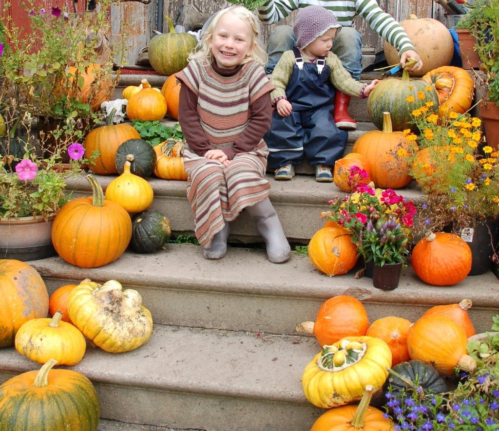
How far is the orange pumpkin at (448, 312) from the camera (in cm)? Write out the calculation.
Opposite edges: (425, 311), (475, 334)
Physical span ≈ 23.8 cm
Apparent span = √((475 - 425)² + (334 - 311)²) = 55 px
Focal length ≈ 570 px
Distance = focal length × physical span / apparent span = 570 × 23.8 / 55 = 246.7 cm
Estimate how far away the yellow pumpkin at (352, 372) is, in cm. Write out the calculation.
Opposite edges: (302, 388), (391, 354)
Physical span ≈ 37.5 cm
Apparent span = √((391 - 302)² + (388 - 354)²) = 95 px
Distance = focal length × physical span / apparent span = 570 × 37.5 / 95 = 225.0 cm
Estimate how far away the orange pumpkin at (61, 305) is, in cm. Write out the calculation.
Opposite edges: (70, 284), (64, 321)
Physical span ≈ 18.6 cm
Apparent span = √((70 - 64)² + (321 - 284)²) = 37 px
Distance = focal length × physical span / apparent span = 570 × 18.6 / 37 = 286.5 cm
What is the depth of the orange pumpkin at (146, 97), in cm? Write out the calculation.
Opposite edges: (144, 78), (144, 121)
Physical span ≈ 30.5 cm
Apparent span = 121 - 78 = 43 px
Distance = focal length × physical span / apparent span = 570 × 30.5 / 43 = 404.3 cm
